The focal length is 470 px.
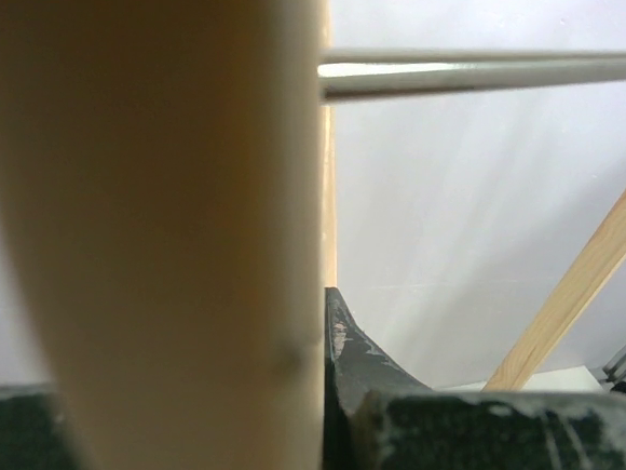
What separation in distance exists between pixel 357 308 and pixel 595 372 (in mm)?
582

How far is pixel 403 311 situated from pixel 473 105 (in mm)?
266

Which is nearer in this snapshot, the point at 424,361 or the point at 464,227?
the point at 464,227

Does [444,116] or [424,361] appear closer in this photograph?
[444,116]

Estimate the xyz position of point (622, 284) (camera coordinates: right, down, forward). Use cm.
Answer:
(45.7, 7.4, 67.7)

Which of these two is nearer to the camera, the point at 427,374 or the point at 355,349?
the point at 355,349

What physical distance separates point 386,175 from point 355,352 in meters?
0.35

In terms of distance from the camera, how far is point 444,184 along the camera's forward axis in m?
0.45

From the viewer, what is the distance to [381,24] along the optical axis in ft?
1.10

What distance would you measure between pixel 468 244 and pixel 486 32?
233 mm

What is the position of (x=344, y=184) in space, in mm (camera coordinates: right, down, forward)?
(28, -45, 416)

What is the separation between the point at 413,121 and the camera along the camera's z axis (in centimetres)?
39.5

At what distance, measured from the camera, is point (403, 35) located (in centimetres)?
34.4

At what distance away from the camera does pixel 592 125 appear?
455mm

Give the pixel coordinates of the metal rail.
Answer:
(543,72)

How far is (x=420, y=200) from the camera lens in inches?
17.90

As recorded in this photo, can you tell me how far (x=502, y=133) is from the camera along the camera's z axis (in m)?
0.43

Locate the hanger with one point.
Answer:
(165, 247)

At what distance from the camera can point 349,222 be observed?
44.6cm
